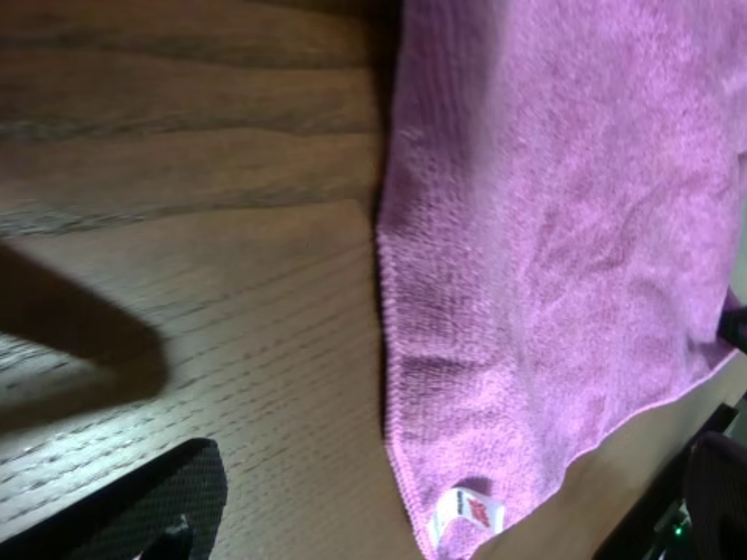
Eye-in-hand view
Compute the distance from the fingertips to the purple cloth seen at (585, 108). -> Approximately 12 centimetres.
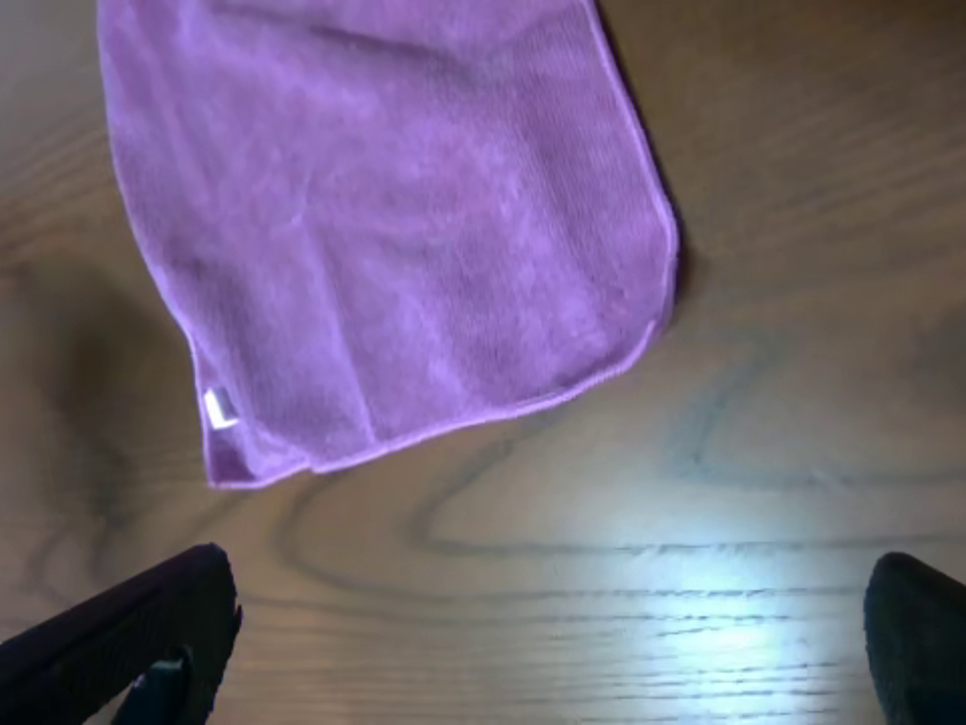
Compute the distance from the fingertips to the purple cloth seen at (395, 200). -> Approximately 23 centimetres.
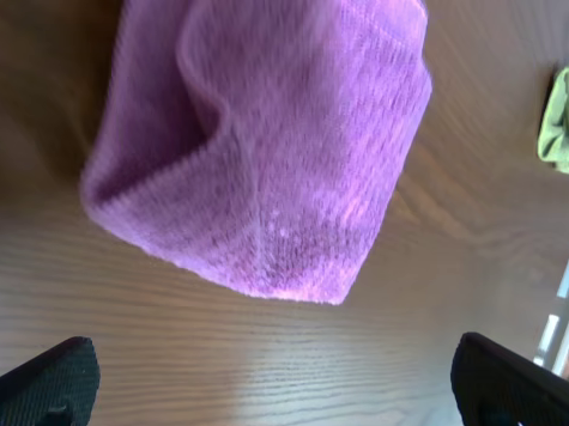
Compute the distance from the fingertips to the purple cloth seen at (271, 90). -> Approximately 10 centimetres.
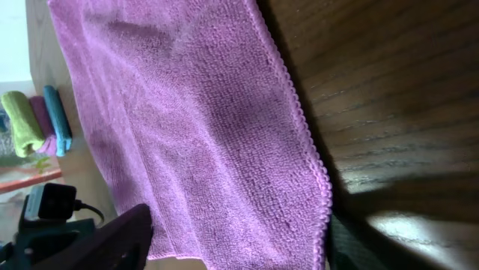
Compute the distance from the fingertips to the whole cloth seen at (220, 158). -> Approximately 4 centimetres.
